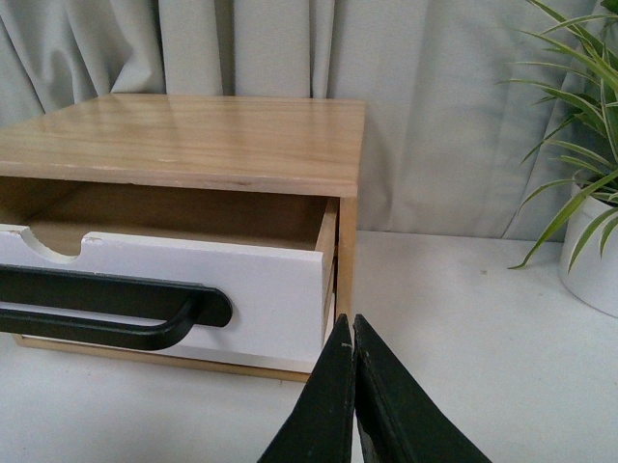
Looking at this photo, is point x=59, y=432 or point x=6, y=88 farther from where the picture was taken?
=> point x=6, y=88
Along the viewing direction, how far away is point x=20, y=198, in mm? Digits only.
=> 378
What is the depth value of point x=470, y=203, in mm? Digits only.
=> 567
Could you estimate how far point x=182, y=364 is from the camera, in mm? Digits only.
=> 380
